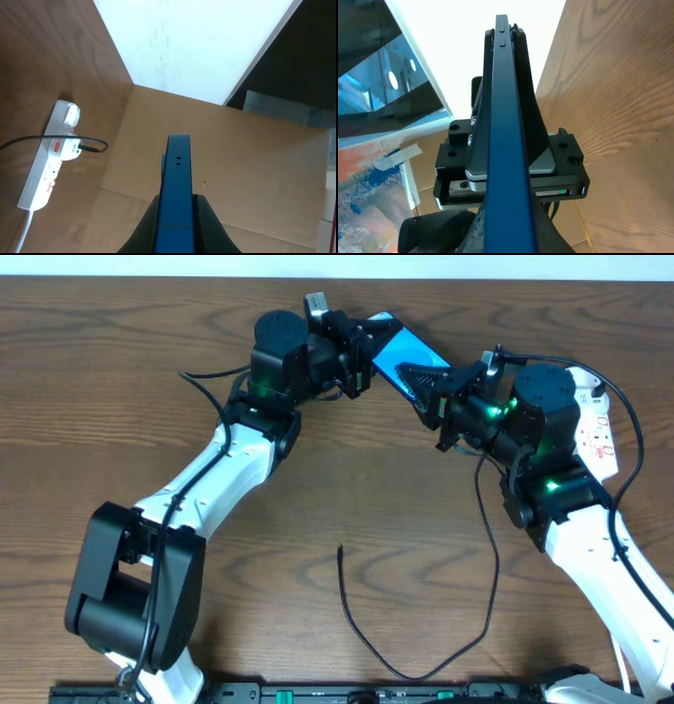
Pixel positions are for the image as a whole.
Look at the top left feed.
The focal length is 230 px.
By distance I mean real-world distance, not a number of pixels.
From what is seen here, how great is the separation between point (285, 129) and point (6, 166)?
0.81 meters

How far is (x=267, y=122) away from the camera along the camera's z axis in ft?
2.68

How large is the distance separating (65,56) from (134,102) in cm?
46.1

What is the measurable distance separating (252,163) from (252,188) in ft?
0.28

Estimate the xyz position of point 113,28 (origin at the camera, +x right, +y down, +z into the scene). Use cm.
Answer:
(-12.9, -23.3, 55.0)

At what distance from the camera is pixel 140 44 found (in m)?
0.59

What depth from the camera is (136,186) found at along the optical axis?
2.687ft

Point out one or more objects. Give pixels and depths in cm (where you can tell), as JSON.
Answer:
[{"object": "phone", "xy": [179, 175], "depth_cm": 9.2}, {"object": "charger", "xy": [4, 146], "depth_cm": 34.5}, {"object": "socket", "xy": [47, 168], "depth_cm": 42.7}, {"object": "white cord", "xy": [24, 232]}]

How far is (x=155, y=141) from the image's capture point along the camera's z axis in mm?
849

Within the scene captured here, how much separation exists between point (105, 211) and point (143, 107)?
39.6cm

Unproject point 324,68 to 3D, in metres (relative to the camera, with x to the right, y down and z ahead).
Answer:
(0.442, -0.163, 0.612)

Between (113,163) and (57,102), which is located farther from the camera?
(113,163)

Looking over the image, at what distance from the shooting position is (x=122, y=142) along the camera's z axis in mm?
858

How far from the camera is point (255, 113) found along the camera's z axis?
0.83 metres

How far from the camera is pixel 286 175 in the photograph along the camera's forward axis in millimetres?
771

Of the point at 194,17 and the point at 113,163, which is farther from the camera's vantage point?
the point at 113,163

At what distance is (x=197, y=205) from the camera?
0.08 m

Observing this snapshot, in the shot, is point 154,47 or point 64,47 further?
point 154,47
